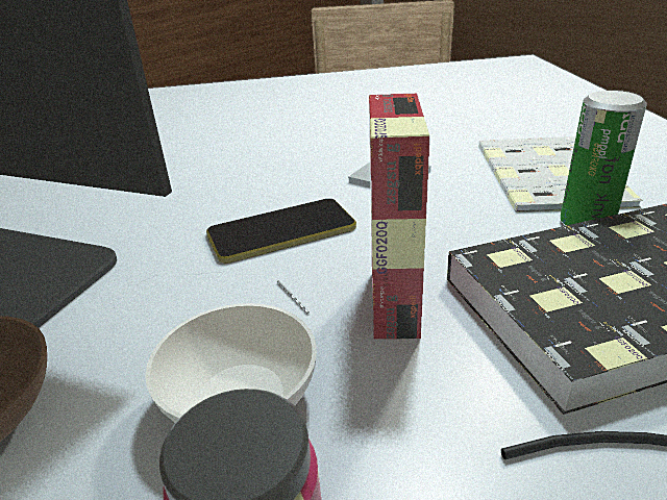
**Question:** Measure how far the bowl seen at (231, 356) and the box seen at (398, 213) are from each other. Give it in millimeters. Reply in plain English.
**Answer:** Straight-line distance, the bowl seen at (231, 356) to the box seen at (398, 213): 167 millimeters.

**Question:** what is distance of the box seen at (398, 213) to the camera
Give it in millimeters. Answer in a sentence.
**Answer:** From the lens, the box seen at (398, 213) is about 368 millimeters away.

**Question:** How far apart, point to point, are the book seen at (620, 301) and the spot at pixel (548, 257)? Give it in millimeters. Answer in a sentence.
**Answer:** A string stretched from the book seen at (620, 301) to the spot at pixel (548, 257) would measure 71 millimeters.

